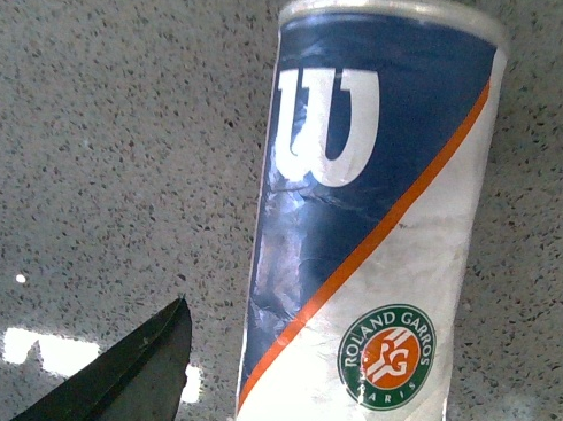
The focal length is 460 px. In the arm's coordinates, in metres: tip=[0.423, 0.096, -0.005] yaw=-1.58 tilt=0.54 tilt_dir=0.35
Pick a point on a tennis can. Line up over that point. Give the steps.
Tennis can: pixel (385, 92)
Going straight down, the gripper lands at: (380, 298)
Error right in the image ≈ 0.001 m
Error up in the image ≈ 0.052 m
Image right, in the arm's axes = (cos(yaw), sin(yaw)) = (cos(-1.58), sin(-1.58)) = (-0.009, -1.000)
Image up, in the arm's axes = (-sin(yaw), cos(yaw)) = (1.000, -0.009)
Move = error right · image right + error up · image up = 0.001 · (-0.009, -1.000) + 0.052 · (1.000, -0.009) = (0.052, -0.001) m
New position = tip + move = (0.423, 0.096) + (0.052, -0.001) = (0.475, 0.095) m
Length of the move = √(0.052² + (-0.001)²) = 0.052 m
Lined up to begin with (within 0.02 m)? 0.052 ≥ 0.02, so no
